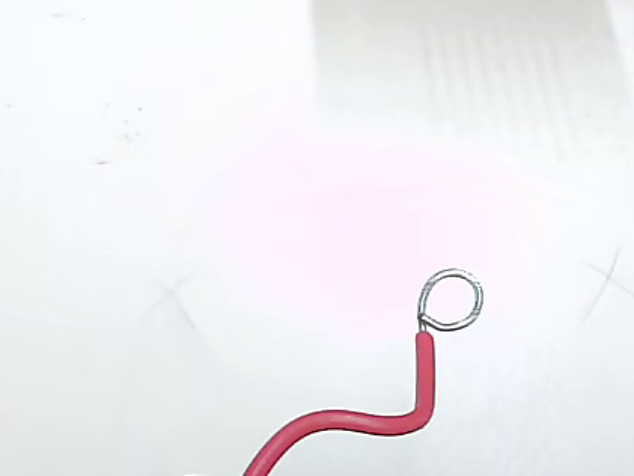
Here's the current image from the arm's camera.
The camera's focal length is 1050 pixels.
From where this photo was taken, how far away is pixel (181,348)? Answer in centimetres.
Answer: ~24.3 cm
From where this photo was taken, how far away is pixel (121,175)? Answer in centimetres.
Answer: ~26.6 cm
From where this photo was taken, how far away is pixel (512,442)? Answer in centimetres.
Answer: ~23.3 cm
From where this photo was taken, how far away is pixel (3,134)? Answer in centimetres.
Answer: ~27.3 cm
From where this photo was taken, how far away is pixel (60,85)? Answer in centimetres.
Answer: ~28.1 cm
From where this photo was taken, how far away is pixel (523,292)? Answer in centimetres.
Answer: ~25.0 cm
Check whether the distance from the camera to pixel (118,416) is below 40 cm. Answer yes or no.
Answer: Yes
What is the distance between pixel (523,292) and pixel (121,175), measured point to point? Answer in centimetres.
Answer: ~10.6 cm
